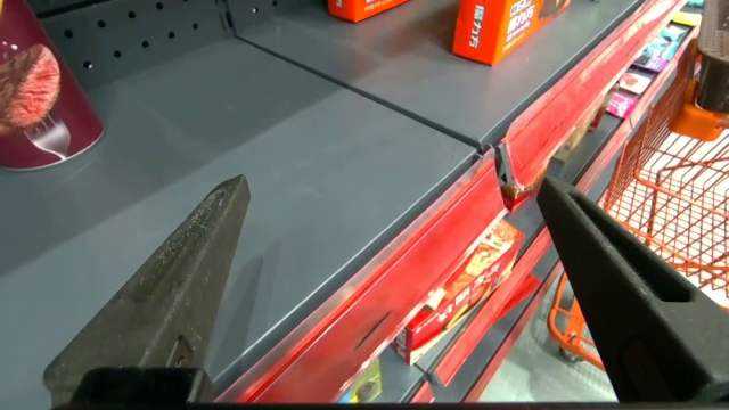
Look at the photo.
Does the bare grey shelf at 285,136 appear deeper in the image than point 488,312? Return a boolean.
False
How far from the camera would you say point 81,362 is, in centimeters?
Its depth is about 6.6 cm.
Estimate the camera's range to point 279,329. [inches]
It's roughly 6.5 in from the lens.
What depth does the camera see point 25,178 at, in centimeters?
The depth is 24.0 cm.
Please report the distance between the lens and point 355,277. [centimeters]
Point 355,277 sits about 18.3 cm away.
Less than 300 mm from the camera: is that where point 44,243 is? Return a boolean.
True
